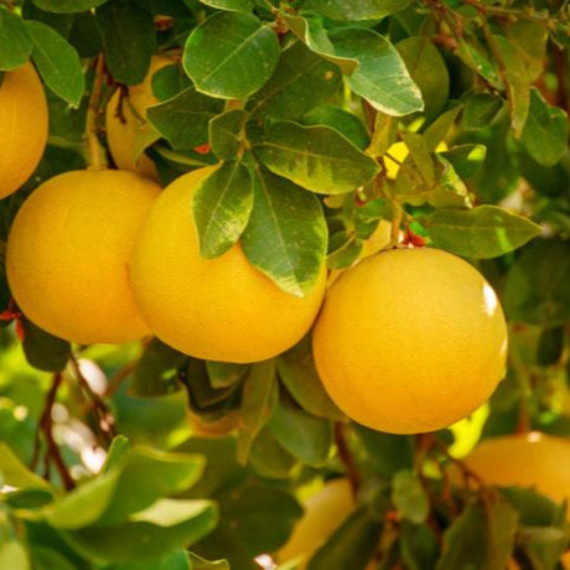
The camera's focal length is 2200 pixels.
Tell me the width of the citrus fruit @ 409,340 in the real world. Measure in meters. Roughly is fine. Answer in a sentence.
The width across the citrus fruit @ 409,340 works out to 0.1 m.

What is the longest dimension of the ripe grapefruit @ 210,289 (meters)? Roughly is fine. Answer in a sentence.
The maximum extent of the ripe grapefruit @ 210,289 is roughly 0.1 m.

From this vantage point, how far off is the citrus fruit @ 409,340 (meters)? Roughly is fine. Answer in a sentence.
Relative to the camera, the citrus fruit @ 409,340 sits at a depth of 1.3 m.

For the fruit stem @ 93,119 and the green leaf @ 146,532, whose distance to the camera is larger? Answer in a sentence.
Comparing how far the fruit stem @ 93,119 and the green leaf @ 146,532 are from the camera, the farther is the fruit stem.

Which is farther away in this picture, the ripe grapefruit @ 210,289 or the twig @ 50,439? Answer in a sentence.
Between the ripe grapefruit @ 210,289 and the twig @ 50,439, the greater distance from the camera belongs to the twig.

